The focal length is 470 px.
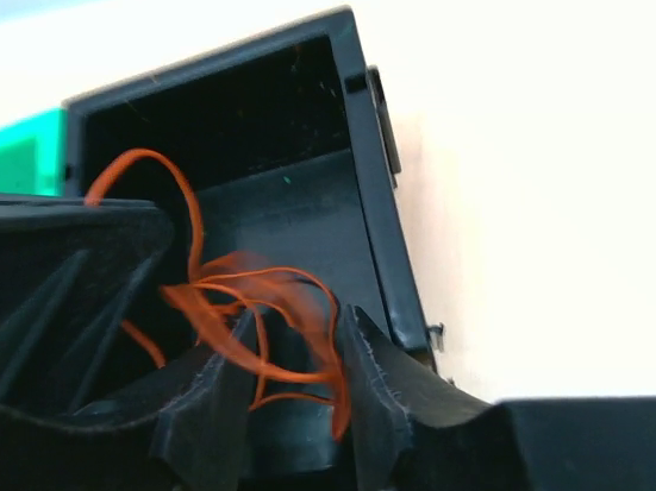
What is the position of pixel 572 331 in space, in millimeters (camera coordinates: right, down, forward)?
(96, 34, 185)

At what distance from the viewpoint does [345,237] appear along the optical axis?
0.716 feet

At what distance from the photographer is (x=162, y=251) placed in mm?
155

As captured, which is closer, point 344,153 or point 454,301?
point 454,301

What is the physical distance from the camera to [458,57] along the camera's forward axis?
237 millimetres

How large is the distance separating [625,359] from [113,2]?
1.182 feet

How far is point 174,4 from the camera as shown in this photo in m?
0.304

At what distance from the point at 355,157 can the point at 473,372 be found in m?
0.103

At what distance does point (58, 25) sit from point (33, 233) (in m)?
0.290

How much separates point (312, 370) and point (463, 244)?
0.085m

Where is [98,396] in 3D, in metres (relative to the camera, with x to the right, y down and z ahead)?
(-0.078, 0.051, 0.155)

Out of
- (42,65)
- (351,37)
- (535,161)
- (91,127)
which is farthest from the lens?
(42,65)

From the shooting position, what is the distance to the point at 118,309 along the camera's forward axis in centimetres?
14.1

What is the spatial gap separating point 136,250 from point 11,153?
0.098 m

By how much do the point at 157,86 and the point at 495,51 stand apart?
0.525 ft

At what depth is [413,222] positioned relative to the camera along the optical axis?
8.48 inches

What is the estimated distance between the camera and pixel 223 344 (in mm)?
110

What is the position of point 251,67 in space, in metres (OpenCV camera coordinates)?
(-0.028, -0.065, 0.173)

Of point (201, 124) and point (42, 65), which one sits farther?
point (42, 65)

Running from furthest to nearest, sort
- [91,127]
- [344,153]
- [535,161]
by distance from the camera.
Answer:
1. [344,153]
2. [535,161]
3. [91,127]

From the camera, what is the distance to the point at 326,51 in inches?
6.70

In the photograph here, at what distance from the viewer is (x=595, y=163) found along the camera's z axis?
20.3 cm

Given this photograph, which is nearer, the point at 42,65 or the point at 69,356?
the point at 69,356
